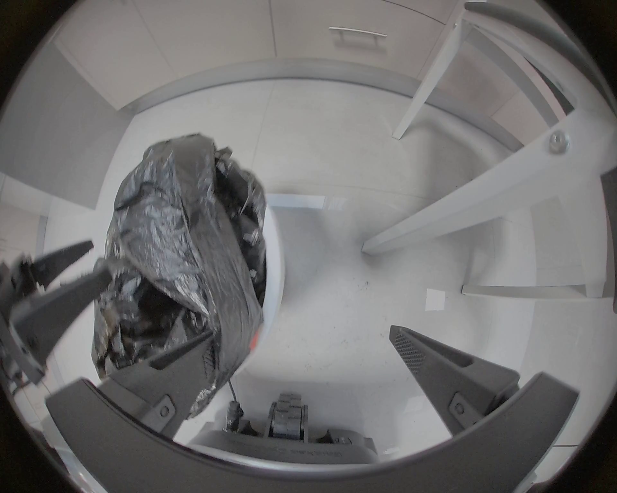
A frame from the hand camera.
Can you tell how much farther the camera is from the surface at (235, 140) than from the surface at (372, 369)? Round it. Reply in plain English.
0.07 m behind.
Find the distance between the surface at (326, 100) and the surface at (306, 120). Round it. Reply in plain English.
It comes to 0.12 m.
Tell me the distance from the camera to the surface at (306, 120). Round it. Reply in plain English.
The camera is 0.42 m from the surface at (306, 120).
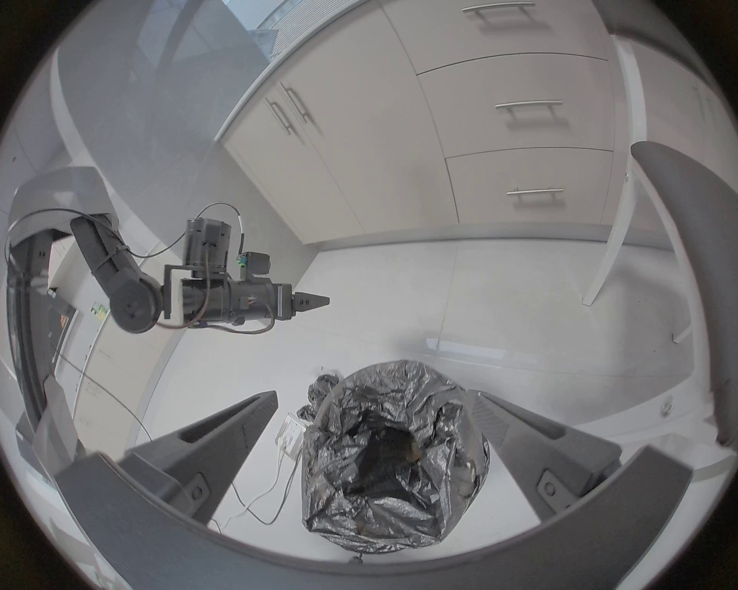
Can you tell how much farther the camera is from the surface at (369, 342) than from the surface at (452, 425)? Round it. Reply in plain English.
0.43 m behind.
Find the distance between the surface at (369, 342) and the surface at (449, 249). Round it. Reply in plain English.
It comes to 0.45 m.
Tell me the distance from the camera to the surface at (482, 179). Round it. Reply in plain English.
The camera is 0.45 m from the surface at (482, 179).
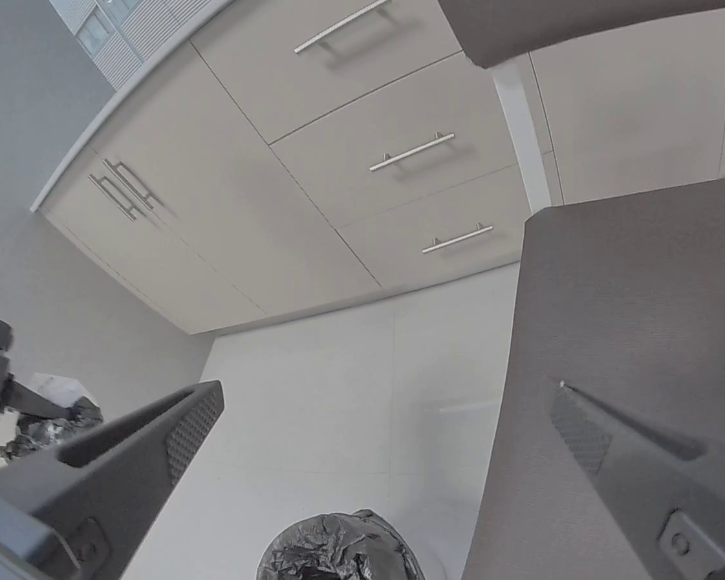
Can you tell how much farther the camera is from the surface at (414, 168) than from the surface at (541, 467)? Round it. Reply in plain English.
0.35 m behind.
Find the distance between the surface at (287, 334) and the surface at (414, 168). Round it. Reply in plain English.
It comes to 0.74 m.
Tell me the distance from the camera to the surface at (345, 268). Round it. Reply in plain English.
The camera is 0.79 m from the surface at (345, 268).
